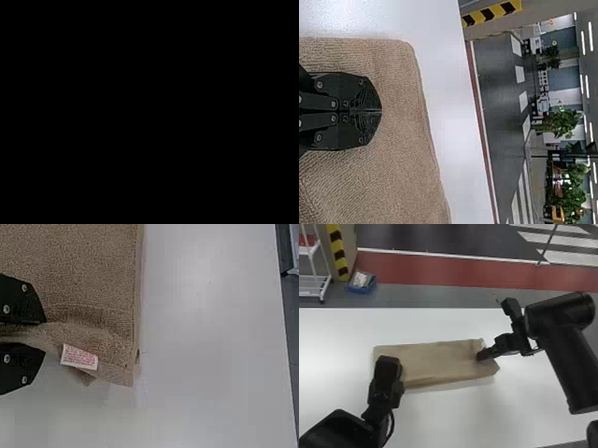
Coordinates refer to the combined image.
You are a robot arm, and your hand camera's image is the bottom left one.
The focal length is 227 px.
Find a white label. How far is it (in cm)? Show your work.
Location: (79, 357)
Edge pixels: (61, 353), (97, 362)
Apparent size = √((97 - 61)² + (362 - 353)²) = 37 px
Real size ≈ 2.9 cm
Distance from the camera = focal length · real size / apparent size = 227 · 2.9 / 37 = 17.8 cm
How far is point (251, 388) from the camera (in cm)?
26.1
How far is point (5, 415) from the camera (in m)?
0.179
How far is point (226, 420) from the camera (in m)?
0.239
